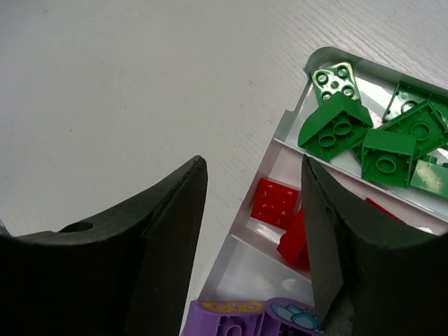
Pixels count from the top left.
Prompt: Suppose the green lego near x=444, y=181 and the green studded plastic brick near x=336, y=127 switched positions. On which side of the green lego near x=444, y=181 would the green studded plastic brick near x=336, y=127 then be, right or left?
Response: Right.

Prompt: Rotating the picture 90 degrees counterclockwise, which would sit farther left, the green lego near x=444, y=181 or the green studded plastic brick near x=336, y=127?
Response: The green studded plastic brick.

Prompt: Viewed in portrait after an anticlockwise quarter-turn, does the green studded plastic brick near x=336, y=127 lie toward the top or bottom?
Response: Top.

Prompt: Does the green lego near x=444, y=181 appear somewhere other than left of the photo's centre?
Response: Yes.

